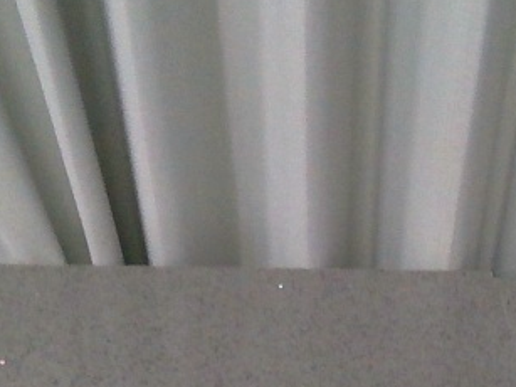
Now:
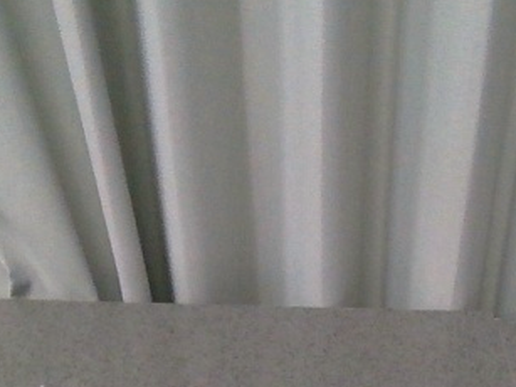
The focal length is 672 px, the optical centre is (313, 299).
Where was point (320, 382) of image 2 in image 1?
[306, 353]
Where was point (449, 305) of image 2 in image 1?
[446, 264]
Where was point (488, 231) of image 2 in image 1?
[488, 184]
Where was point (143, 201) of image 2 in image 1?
[110, 154]
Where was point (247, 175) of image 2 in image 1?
[224, 125]
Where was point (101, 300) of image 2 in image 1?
[68, 263]
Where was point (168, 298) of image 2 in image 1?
[142, 258]
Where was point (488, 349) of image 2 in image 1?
[488, 313]
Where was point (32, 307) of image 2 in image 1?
out of view
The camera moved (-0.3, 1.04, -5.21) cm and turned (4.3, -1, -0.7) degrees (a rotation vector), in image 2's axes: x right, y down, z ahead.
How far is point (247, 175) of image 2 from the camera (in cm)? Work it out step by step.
Same point in image 1: (224, 125)
Lens distortion: small
With the camera's turn undone = (224, 125) rotated by (-4.3, 1, 0.7) degrees = (239, 177)
Disparity in x = 239 - 247 = -8 px, too small to triangulate
Estimated depth ~ 67.1 cm
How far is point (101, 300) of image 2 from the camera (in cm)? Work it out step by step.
Same point in image 1: (68, 263)
Lens distortion: small
With the camera's turn undone = (68, 263) rotated by (-4.3, 1, 0.7) degrees = (82, 311)
Disparity in x = 82 - 101 = -19 px
Pixels from centre = 82 - 313 = -231 px
Depth = (focal length * move right - pixels from centre * move ahead) / disparity = (672 * (-0.3) - (-231) * (-5.21)) / (-19) = (-201.6 - 1203.51) / (-19) = -1405.11 / (-19) = 74.0 cm
